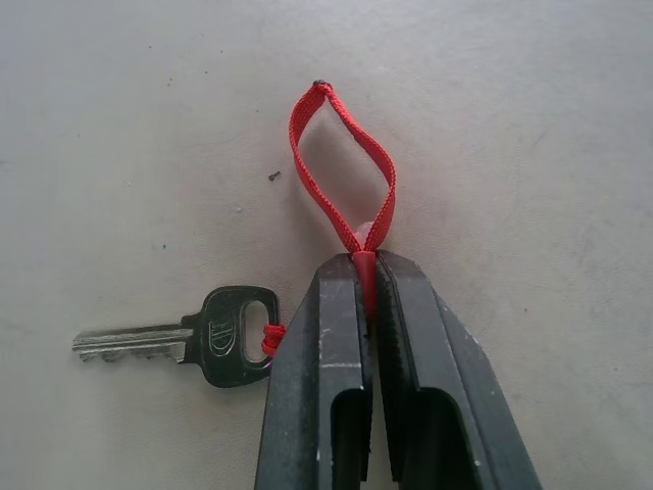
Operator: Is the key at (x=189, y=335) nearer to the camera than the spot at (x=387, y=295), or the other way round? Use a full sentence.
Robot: Looking at the spot at (x=387, y=295) and the key at (x=189, y=335), the camera sits closer to the spot at (x=387, y=295).
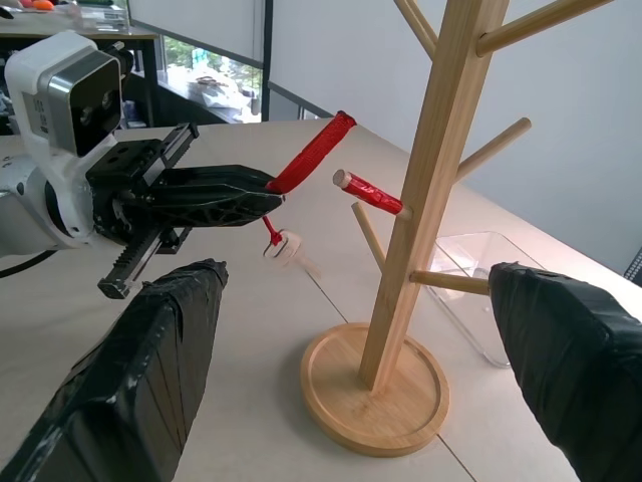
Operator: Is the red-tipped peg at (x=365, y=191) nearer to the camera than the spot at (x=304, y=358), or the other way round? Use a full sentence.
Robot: Looking at the spot at (x=304, y=358) and the red-tipped peg at (x=365, y=191), the camera sits closer to the red-tipped peg at (x=365, y=191).
